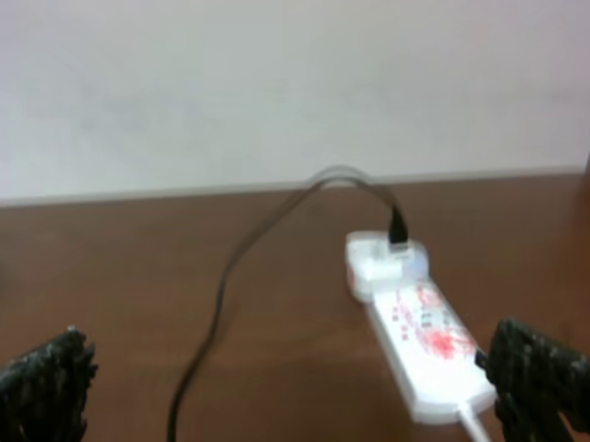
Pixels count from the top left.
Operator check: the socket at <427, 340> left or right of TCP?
right
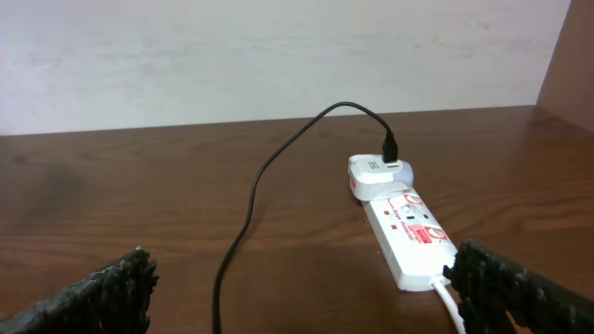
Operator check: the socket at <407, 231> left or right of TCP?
right
